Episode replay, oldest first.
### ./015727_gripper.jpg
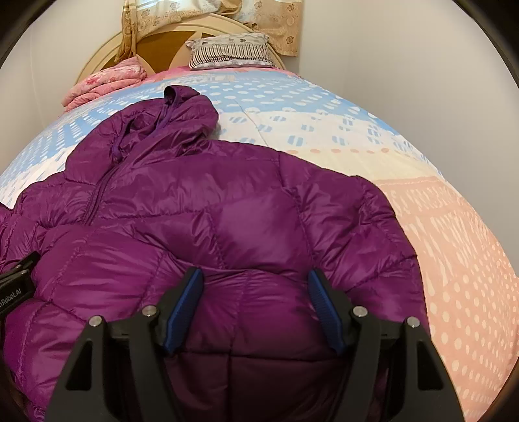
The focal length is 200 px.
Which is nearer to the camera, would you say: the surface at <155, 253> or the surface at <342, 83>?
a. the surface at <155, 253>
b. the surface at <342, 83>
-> a. the surface at <155, 253>
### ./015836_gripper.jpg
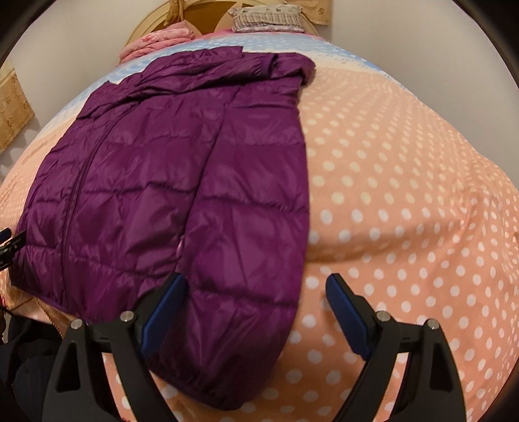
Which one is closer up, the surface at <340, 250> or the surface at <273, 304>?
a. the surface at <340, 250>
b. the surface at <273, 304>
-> b. the surface at <273, 304>
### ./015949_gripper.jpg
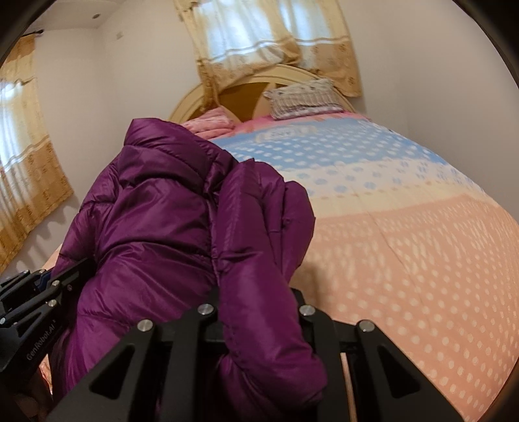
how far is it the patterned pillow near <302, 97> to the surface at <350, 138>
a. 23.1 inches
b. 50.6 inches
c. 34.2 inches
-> c. 34.2 inches
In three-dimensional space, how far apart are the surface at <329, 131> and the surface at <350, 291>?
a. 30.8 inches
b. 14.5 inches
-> a. 30.8 inches
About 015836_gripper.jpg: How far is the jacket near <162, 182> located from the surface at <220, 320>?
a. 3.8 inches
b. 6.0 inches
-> a. 3.8 inches
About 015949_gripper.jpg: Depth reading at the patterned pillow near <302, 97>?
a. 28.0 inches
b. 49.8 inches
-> b. 49.8 inches
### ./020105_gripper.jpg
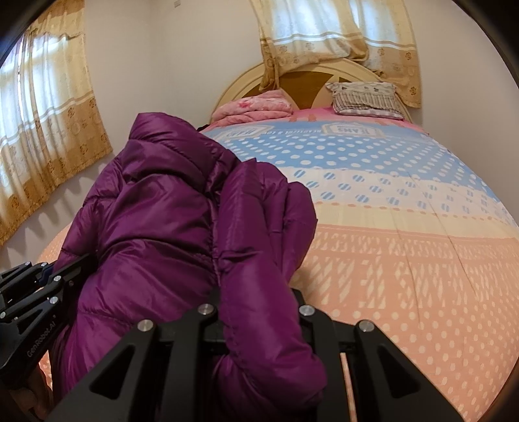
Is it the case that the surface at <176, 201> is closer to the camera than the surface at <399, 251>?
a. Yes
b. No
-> a. Yes
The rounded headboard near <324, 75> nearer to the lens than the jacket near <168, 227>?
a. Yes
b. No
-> b. No
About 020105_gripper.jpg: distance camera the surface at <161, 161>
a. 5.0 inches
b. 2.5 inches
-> a. 5.0 inches
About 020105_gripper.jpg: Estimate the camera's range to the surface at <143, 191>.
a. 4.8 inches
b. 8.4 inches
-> a. 4.8 inches
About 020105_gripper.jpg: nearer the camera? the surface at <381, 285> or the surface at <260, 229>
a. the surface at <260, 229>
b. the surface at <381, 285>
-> a. the surface at <260, 229>
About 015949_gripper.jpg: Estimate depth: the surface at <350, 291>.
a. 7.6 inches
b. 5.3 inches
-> a. 7.6 inches
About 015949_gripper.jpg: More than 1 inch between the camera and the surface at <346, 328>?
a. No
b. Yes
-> b. Yes
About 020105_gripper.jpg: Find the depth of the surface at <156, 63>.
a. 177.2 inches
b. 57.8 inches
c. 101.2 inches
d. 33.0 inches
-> b. 57.8 inches
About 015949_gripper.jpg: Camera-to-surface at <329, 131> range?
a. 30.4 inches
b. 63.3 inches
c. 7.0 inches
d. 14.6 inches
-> a. 30.4 inches
